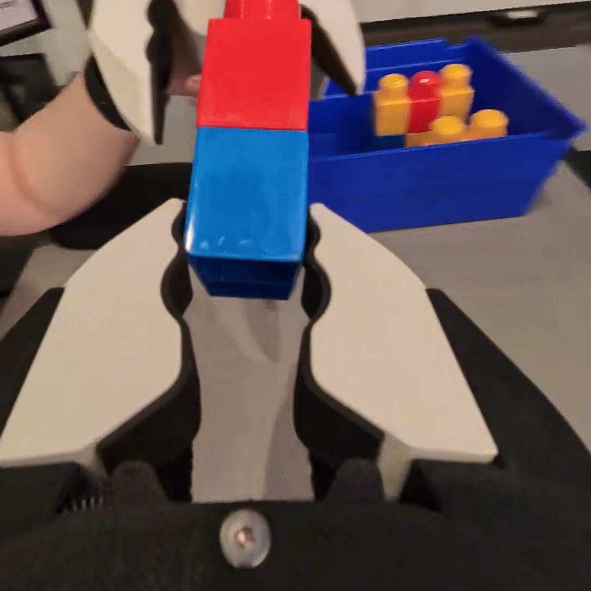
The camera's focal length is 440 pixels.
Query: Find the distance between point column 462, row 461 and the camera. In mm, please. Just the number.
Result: 69
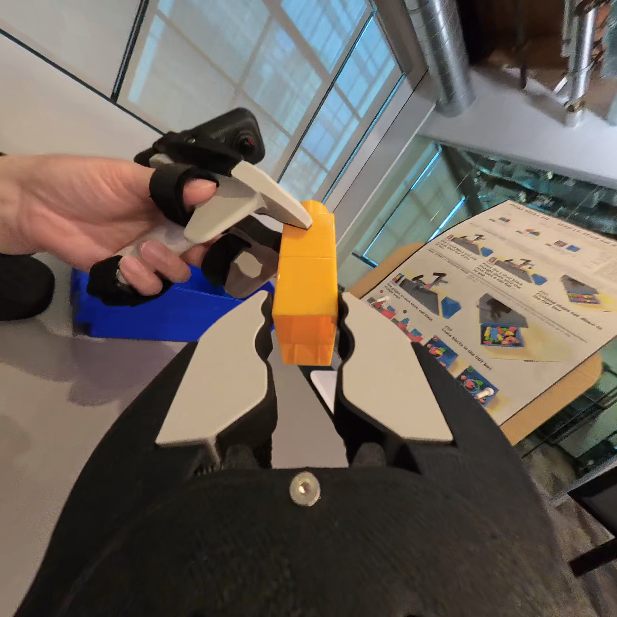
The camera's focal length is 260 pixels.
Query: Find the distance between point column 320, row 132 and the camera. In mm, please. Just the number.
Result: 2977
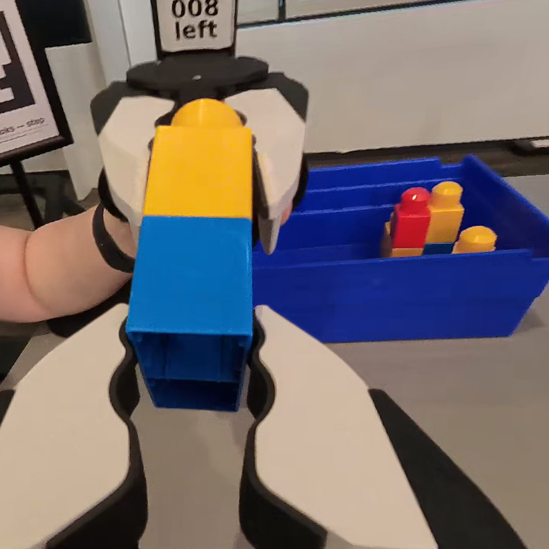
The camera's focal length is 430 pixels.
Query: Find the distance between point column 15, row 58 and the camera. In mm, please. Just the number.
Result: 783
